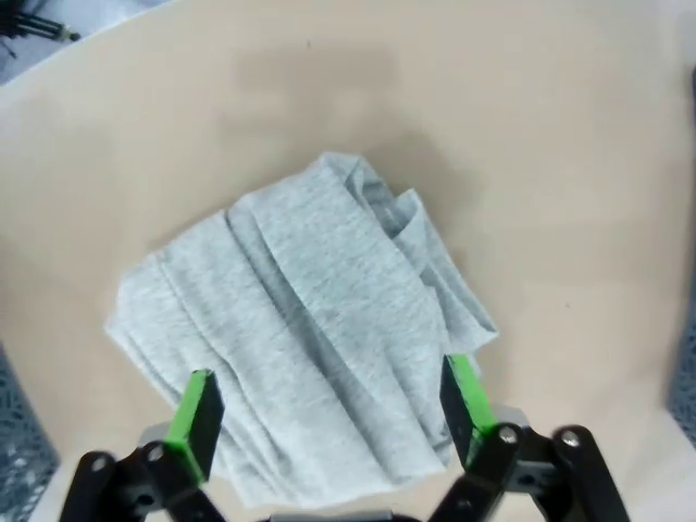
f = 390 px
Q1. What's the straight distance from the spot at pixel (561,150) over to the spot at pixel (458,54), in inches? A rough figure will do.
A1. Around 3 inches.

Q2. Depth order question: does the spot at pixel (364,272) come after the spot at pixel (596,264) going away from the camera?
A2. No.

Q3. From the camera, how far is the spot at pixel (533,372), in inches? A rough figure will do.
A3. Around 9 inches.

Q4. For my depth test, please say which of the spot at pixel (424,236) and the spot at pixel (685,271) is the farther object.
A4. The spot at pixel (685,271).

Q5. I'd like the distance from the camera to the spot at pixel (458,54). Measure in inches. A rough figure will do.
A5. Around 7 inches.

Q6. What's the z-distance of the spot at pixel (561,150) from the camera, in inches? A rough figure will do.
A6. Around 7 inches.

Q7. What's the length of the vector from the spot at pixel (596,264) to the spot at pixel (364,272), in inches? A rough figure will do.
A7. Around 6 inches.

